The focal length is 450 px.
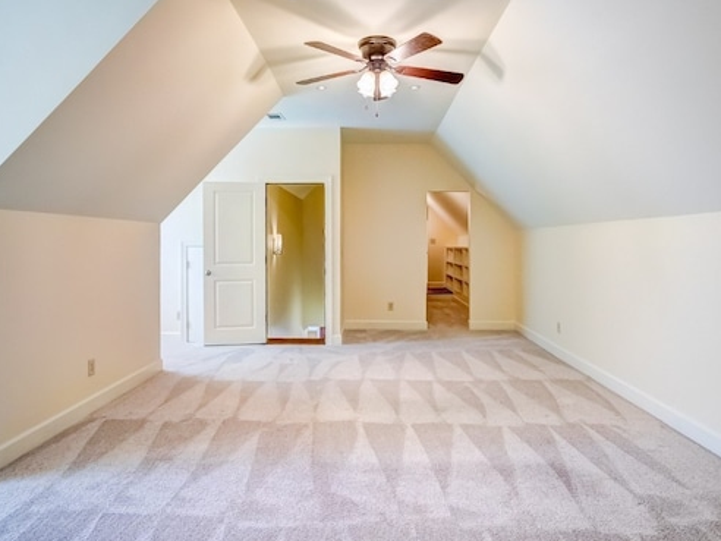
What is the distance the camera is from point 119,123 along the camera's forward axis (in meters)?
2.65

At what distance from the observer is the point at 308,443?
278 cm

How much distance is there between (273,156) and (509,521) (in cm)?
467

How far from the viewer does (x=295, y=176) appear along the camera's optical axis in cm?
554

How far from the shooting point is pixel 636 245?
3.52 metres

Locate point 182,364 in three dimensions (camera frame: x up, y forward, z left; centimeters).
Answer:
(-95, 462, 181)

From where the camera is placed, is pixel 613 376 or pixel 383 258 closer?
pixel 613 376

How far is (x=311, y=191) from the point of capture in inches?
317

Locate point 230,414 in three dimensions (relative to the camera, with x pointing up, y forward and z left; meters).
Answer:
(-1.03, 3.26, 0.93)

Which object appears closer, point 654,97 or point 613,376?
point 654,97

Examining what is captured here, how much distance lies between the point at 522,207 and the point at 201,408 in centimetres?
415

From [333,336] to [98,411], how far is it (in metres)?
2.75

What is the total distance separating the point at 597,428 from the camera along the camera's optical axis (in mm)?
2991

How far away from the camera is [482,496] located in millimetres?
2202

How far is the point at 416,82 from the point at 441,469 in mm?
3171

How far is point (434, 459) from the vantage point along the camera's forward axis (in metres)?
2.57

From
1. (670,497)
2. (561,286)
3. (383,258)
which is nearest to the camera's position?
(670,497)

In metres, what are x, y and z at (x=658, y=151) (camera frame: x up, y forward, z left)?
(0.70, 2.66, -1.75)

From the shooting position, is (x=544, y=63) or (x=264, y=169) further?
(x=264, y=169)

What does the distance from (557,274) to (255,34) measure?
3.89 metres

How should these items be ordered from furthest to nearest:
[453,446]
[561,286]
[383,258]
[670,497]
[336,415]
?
[383,258], [561,286], [336,415], [453,446], [670,497]

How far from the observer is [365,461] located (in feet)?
8.38

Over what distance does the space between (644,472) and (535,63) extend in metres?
2.53
